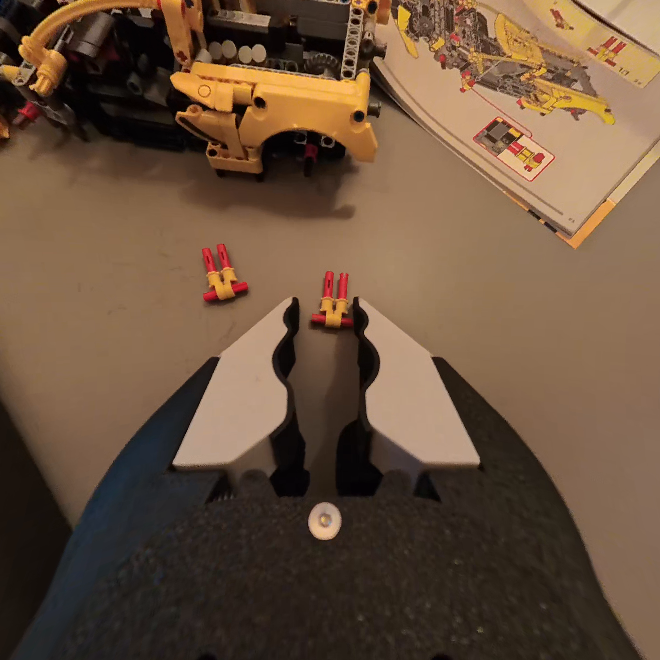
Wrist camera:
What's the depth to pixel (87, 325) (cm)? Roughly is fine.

Approx. 14 centimetres

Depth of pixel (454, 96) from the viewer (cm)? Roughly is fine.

Approx. 20 centimetres

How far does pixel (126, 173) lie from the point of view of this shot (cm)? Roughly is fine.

Approx. 17 centimetres

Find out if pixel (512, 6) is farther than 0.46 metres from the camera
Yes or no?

No

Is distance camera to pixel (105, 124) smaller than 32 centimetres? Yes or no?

Yes

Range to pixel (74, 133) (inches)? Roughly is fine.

Approx. 7 inches

